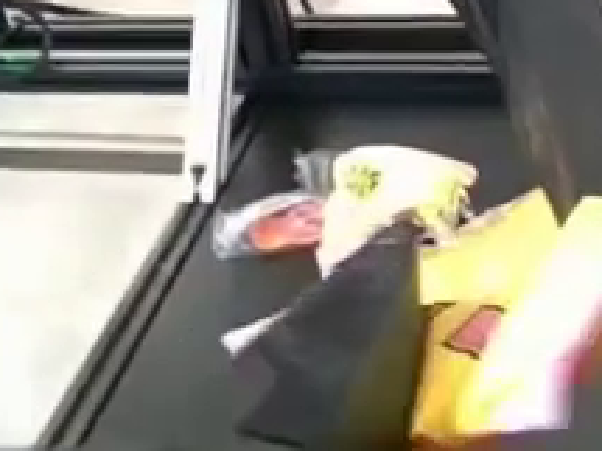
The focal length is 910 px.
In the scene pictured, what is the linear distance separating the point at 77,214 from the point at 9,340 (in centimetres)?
9.3

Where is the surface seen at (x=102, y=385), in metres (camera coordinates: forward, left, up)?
(0.447, 0.088, -0.071)

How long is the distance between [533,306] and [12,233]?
49.7cm

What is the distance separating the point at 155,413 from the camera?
427mm

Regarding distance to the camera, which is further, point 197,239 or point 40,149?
point 40,149

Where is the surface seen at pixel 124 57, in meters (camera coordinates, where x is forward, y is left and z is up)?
(0.663, 0.122, 0.120)

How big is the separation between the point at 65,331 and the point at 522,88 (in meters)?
0.405

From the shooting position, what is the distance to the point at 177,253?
505mm

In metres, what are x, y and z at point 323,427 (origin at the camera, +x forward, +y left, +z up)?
(0.067, -0.002, -0.014)

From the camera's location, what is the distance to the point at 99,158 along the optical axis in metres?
0.592

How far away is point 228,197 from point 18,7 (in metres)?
0.288

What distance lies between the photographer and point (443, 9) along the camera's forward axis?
61.8 cm

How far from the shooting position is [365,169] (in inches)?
18.61

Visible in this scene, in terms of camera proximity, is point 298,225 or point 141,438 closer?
point 141,438

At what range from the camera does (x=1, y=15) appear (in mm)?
692

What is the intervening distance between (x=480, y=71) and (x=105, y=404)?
0.917ft

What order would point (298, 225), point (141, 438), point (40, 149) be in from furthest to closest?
point (40, 149)
point (298, 225)
point (141, 438)

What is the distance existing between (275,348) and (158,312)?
0.404 metres

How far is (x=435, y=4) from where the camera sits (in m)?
0.624

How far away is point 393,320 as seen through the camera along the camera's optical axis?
8.3cm

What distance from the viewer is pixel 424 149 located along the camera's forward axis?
0.526 m

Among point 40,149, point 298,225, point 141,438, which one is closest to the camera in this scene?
point 141,438
